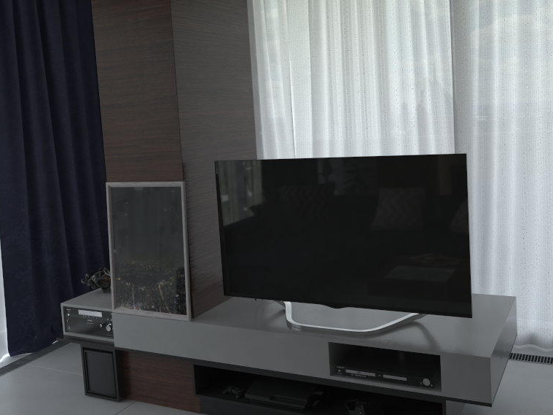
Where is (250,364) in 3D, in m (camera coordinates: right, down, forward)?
(-0.12, 0.74, 3.10)

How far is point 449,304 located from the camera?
285 centimetres

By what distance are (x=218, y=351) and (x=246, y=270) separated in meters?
0.42

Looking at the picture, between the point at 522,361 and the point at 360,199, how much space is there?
5.38 ft

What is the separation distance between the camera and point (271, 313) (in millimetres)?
3303

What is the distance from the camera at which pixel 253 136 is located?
383 cm

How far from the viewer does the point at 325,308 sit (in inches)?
132

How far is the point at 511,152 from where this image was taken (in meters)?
3.93

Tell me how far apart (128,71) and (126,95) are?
0.39 feet

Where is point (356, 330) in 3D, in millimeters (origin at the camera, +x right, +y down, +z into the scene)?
(358, 548, 2946)

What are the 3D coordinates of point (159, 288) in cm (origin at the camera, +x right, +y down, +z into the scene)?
(-60, 42, 331)

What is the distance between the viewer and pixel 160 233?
10.7 ft

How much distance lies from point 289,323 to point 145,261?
823 millimetres

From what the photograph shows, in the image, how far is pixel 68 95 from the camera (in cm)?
477

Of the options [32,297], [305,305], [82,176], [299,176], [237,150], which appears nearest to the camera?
[299,176]

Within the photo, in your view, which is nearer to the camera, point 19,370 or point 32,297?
point 19,370

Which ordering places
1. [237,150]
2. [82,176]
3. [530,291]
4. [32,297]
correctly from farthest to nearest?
[82,176] > [32,297] > [530,291] > [237,150]

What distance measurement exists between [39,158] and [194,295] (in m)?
1.91

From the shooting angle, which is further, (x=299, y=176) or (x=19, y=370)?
(x=19, y=370)

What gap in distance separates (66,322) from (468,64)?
9.29 feet

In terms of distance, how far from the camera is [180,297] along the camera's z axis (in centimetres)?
325

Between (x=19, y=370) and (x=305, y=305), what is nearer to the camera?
(x=305, y=305)

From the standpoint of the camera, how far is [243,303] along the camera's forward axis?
11.5ft
